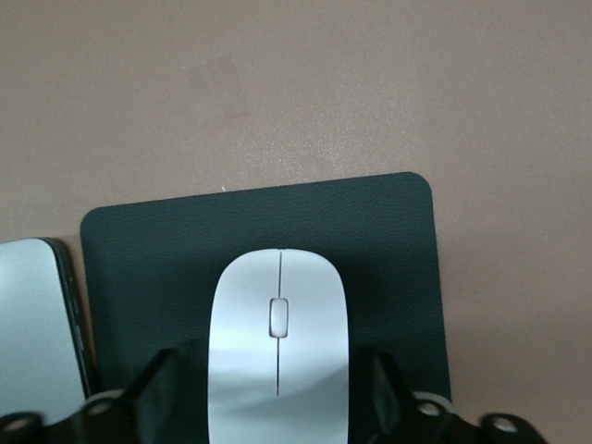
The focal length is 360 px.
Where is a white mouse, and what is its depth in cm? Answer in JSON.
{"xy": [278, 358], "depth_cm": 14.1}
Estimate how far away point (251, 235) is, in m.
0.163
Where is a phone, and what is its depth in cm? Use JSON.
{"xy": [46, 379], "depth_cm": 15.4}
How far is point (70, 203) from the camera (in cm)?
16.5
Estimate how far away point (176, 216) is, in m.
0.163
